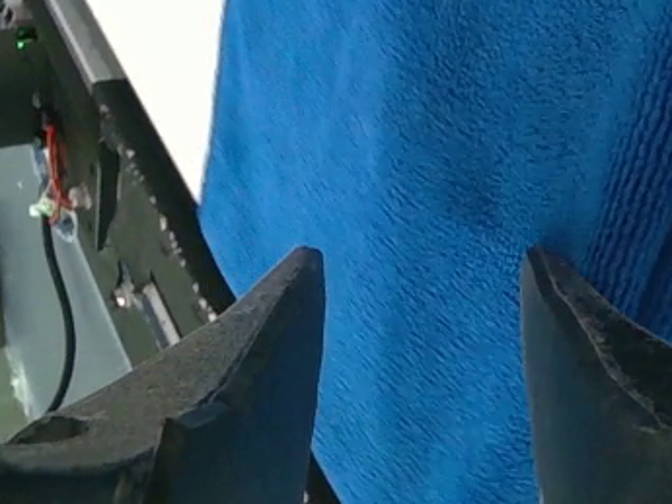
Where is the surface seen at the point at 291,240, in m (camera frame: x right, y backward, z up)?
(-0.012, -0.240, 0.004)

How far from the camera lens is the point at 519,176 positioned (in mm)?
152

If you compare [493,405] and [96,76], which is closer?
[493,405]

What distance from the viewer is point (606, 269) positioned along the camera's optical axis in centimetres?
13.8

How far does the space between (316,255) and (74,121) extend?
31.1cm

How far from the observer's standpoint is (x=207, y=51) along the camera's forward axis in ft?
0.924

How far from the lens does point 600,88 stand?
12.8 cm

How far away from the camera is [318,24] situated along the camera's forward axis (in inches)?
8.08

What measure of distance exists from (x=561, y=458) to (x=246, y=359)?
0.038 meters

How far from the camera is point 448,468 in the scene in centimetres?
19.5

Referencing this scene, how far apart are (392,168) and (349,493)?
9.9 cm

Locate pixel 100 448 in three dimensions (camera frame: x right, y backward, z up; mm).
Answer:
(-18, -71, -15)

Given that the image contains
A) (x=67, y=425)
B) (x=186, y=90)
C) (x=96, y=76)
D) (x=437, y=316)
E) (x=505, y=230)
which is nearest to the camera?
(x=67, y=425)

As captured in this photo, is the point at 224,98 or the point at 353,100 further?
the point at 224,98

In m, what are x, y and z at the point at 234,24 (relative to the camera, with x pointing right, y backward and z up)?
(-0.029, -0.245, 0.067)

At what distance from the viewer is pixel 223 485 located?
0.074 m

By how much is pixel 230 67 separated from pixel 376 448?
118 mm

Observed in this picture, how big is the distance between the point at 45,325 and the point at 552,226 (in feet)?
1.953

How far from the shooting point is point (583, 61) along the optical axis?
5.14 inches

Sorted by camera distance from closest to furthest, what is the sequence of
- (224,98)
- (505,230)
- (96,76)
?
(505,230) → (224,98) → (96,76)

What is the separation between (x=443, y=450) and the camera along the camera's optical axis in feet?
0.642

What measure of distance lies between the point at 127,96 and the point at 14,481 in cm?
36.6

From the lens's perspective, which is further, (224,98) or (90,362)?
(90,362)
